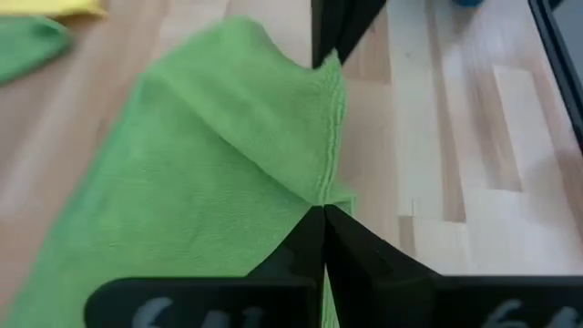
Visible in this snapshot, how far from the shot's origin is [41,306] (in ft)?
0.457

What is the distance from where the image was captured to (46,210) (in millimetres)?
158

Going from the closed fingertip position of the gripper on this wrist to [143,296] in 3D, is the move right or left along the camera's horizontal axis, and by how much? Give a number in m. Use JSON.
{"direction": "left", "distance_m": 0.028}

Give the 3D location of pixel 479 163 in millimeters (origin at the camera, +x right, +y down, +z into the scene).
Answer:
(127, -2, 200)

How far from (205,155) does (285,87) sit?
2.52 inches

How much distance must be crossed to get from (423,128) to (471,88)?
0.201 ft

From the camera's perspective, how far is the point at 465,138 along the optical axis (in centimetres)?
20.7

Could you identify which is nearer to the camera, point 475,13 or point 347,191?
point 347,191

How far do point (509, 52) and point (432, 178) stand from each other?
0.153 m

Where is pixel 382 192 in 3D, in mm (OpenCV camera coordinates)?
(55, 16, 183)

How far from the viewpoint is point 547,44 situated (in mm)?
259

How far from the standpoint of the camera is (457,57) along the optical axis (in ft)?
0.787

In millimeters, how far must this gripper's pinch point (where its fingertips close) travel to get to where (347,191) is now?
72

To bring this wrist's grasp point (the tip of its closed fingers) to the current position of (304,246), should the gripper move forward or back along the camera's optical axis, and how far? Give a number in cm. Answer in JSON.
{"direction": "back", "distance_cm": 3.8}

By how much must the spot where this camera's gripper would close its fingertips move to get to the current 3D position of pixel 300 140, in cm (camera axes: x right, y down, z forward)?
(-0.7, -3.4, 5.6)

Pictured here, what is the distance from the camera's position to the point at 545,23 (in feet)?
0.885

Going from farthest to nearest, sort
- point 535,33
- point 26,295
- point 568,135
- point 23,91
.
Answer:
point 535,33 > point 568,135 > point 23,91 > point 26,295

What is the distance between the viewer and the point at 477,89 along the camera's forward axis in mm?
228

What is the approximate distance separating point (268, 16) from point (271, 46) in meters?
0.050

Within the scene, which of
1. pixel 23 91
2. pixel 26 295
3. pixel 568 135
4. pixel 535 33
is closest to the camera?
pixel 26 295

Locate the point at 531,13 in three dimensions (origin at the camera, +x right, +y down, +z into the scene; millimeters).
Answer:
(224, -145, 275)

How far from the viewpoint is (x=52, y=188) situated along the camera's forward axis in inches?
6.41

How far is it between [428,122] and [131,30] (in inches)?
8.92

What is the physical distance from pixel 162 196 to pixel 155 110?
56mm

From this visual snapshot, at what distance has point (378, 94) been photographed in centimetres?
21.5

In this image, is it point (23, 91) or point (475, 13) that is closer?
point (23, 91)
